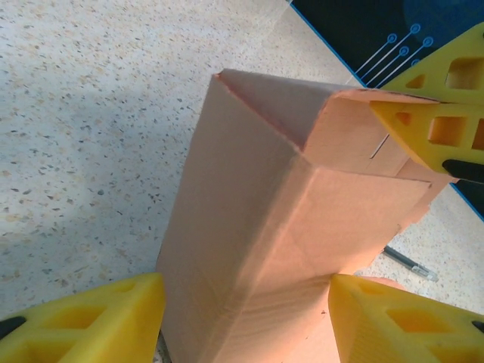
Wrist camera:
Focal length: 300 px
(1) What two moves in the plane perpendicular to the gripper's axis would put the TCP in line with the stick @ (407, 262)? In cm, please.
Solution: right: 16.4 cm; down: 13.5 cm
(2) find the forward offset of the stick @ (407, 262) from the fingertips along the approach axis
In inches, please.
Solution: 6.4 in
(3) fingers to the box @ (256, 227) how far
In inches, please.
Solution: 1.3 in
